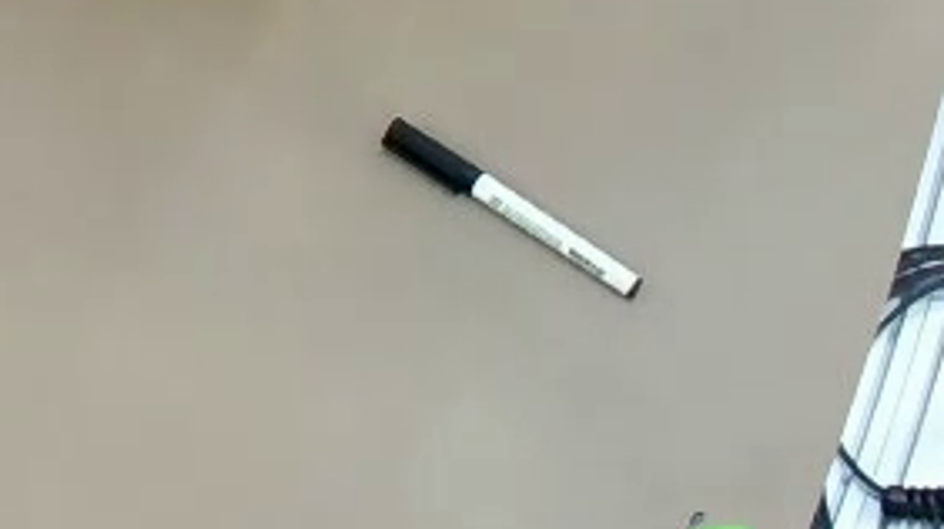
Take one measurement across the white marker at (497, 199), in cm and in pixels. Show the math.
True span ≈ 13.5 cm
Opposite edges: (390, 131), (638, 289)
Span in the image = √((638 − 390)² + (289 − 131)²) = 294 px
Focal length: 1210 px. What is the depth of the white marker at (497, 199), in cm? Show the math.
Distance = focal length × true span / span in the image = 1210 × 13.5 / 294 = 55.6 cm
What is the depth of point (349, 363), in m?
0.532
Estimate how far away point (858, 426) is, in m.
0.617
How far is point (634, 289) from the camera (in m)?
0.520
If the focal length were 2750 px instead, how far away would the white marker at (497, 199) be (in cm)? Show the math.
Distance = focal length × true span / span in the image = 2750 × 13.5 / 294 = 126.3 cm
